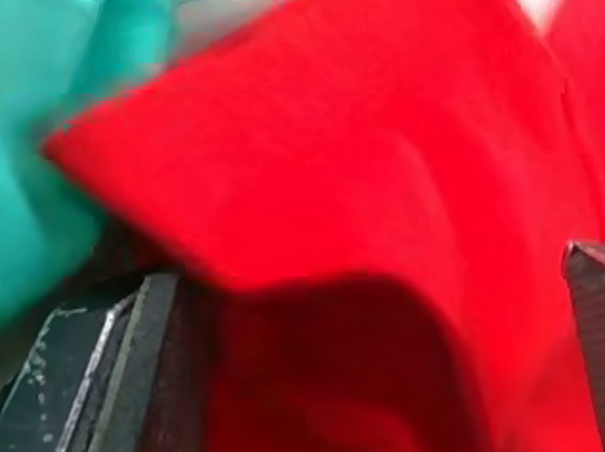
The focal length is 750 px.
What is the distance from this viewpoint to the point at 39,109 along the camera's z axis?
0.237 ft

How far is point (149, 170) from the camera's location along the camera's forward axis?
0.256 ft

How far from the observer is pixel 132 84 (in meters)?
0.081

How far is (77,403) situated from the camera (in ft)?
0.202

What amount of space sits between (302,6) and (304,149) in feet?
0.098

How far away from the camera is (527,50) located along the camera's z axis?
13.5 cm

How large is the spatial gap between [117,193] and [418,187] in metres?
0.041

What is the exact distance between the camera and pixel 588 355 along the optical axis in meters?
0.090

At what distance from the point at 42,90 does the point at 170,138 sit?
1.4 centimetres

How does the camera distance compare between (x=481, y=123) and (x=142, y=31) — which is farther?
(x=481, y=123)

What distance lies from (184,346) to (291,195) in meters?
0.022

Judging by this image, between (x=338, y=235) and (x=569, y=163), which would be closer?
(x=338, y=235)

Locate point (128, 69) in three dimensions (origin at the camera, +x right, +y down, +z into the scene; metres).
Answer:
(-0.019, -0.017, 0.081)

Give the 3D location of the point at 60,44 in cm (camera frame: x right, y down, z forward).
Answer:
(-2.4, -1.8, 7.4)

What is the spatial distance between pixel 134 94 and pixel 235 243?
0.77 inches

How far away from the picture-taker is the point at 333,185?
89 mm

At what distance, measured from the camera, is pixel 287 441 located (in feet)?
0.296

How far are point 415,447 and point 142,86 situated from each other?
56 mm

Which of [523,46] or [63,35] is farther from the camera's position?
[523,46]

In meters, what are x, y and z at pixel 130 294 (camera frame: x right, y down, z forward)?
(-0.016, 0.006, 0.070)

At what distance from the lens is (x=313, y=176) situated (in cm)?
8.9
